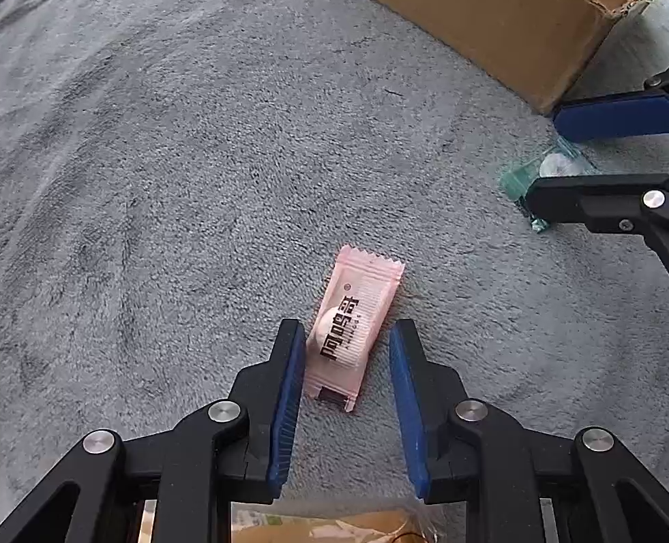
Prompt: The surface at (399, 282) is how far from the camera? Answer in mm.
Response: 137 millimeters

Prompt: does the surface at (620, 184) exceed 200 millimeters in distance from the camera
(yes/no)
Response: no

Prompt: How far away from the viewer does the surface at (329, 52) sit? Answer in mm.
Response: 164 millimeters

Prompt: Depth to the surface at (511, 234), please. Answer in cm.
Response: 14.2 centimeters

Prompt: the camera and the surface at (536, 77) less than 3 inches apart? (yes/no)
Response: no

